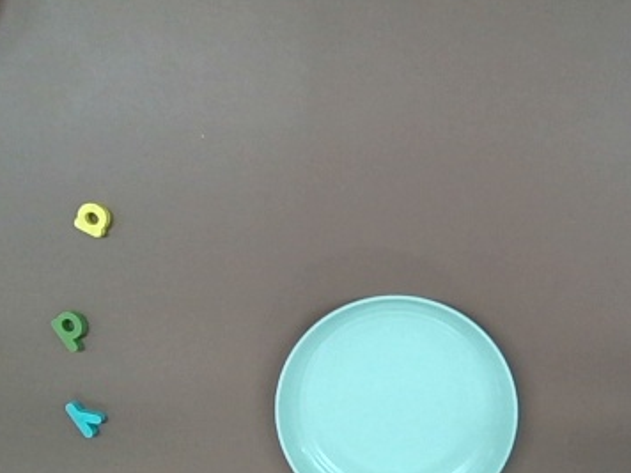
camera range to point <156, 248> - 59.2 cm
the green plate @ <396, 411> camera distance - 56.9 cm
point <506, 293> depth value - 55.0 cm
